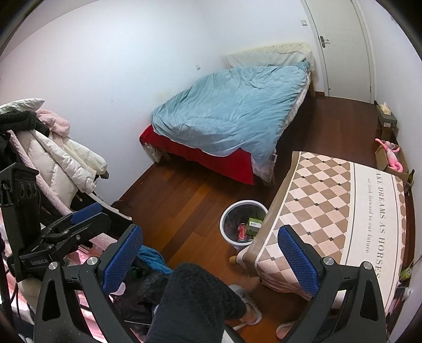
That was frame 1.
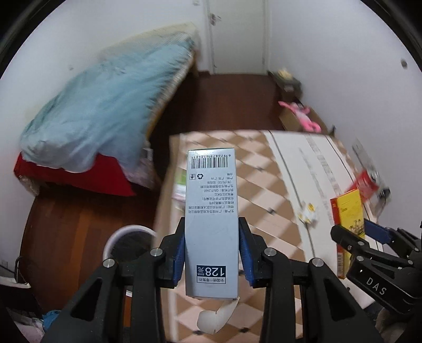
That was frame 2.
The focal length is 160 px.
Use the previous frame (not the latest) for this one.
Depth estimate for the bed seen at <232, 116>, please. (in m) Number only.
1.0
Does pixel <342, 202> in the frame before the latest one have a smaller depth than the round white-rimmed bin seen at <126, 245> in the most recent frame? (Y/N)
Y
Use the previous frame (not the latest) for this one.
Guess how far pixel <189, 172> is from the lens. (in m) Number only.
1.7
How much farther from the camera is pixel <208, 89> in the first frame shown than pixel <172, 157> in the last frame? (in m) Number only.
1.4
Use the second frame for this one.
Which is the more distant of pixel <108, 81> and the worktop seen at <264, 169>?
pixel <108, 81>
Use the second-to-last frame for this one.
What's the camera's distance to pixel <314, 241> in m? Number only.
0.4
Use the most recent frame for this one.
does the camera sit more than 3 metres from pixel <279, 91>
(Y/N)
N
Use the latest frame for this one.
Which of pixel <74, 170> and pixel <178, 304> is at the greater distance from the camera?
pixel <74, 170>
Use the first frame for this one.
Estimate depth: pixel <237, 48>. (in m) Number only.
2.2
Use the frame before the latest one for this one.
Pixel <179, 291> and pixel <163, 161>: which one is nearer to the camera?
pixel <179, 291>
